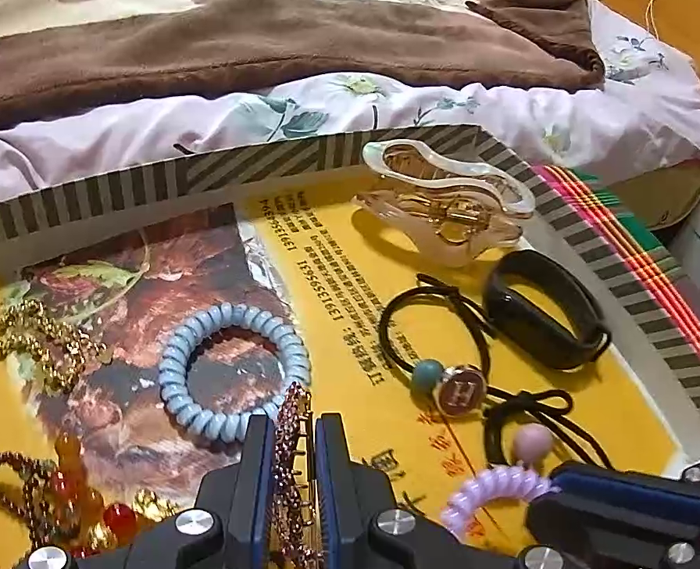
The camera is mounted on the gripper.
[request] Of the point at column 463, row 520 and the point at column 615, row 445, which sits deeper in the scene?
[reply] The point at column 615, row 445.
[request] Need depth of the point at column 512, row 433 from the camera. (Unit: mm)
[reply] Around 175mm.
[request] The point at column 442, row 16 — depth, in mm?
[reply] Around 796mm.
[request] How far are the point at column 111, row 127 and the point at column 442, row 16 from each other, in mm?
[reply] Around 695mm.
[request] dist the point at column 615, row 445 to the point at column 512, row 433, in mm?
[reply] Around 57mm.
